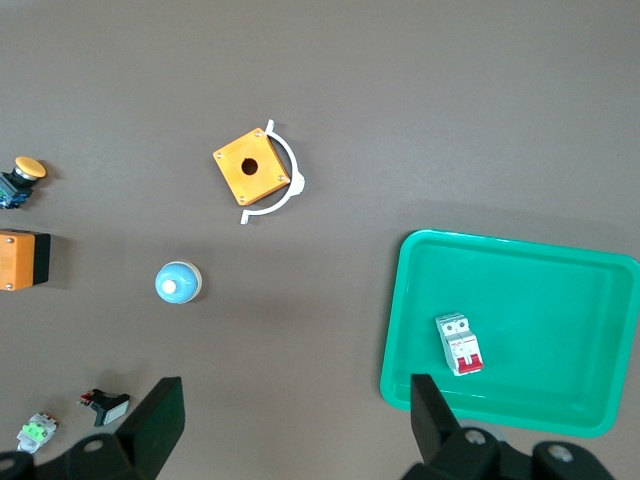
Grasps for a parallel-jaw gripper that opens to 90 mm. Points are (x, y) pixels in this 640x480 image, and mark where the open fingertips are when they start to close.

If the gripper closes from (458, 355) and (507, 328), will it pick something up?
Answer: No

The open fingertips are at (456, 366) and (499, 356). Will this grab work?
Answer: No

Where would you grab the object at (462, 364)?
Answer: [[437, 347], [479, 338]]

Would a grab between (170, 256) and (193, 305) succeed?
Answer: Yes

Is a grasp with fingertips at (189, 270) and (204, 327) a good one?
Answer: No

